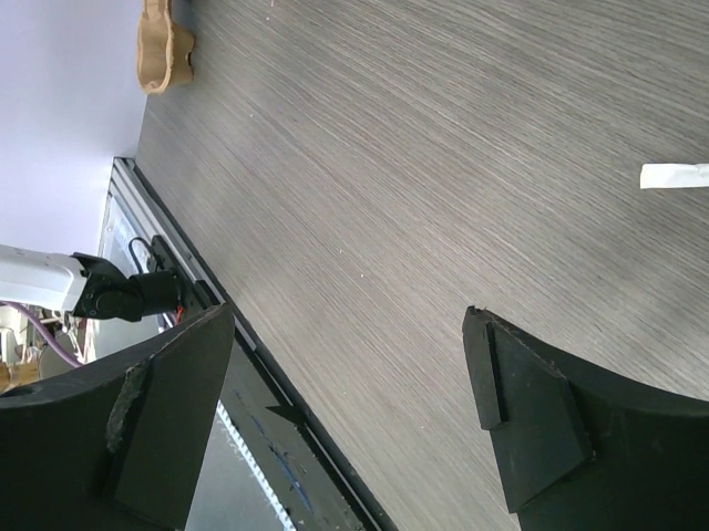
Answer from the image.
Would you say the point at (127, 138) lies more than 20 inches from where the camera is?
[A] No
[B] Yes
[B] Yes
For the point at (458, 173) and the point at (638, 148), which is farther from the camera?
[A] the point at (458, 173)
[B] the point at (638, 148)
[A] the point at (458, 173)
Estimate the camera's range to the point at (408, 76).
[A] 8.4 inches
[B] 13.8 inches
[B] 13.8 inches
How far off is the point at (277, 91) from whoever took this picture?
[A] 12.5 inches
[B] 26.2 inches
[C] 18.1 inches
[C] 18.1 inches
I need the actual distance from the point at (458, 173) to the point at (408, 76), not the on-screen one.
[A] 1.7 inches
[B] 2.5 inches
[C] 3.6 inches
[C] 3.6 inches
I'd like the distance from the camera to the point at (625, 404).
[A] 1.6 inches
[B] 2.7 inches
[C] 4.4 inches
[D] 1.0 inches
[B] 2.7 inches
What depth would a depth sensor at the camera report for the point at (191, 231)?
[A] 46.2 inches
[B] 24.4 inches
[B] 24.4 inches
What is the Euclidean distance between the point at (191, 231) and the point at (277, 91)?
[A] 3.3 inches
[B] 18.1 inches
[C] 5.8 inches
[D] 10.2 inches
[D] 10.2 inches
